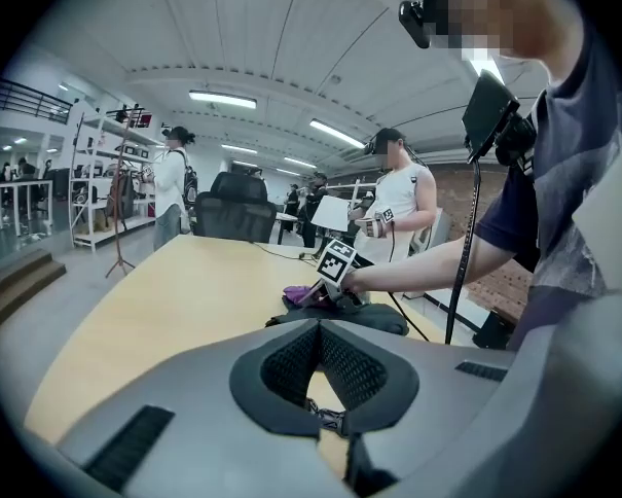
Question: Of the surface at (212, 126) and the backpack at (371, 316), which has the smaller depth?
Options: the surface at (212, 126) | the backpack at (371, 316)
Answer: the backpack at (371, 316)

